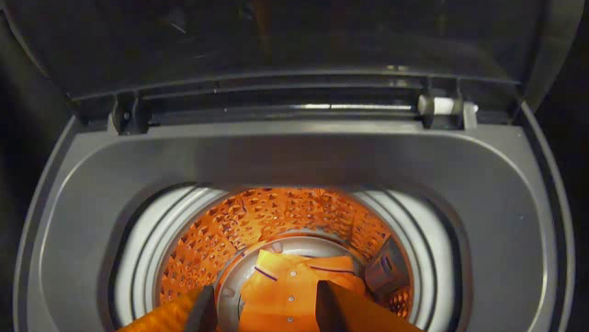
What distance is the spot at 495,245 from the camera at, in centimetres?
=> 16.4
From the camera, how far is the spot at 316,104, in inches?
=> 8.2
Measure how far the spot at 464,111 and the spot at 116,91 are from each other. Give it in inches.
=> 10.2
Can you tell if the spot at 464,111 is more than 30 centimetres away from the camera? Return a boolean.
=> false
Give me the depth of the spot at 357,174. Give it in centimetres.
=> 23.7
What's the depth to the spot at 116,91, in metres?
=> 0.205
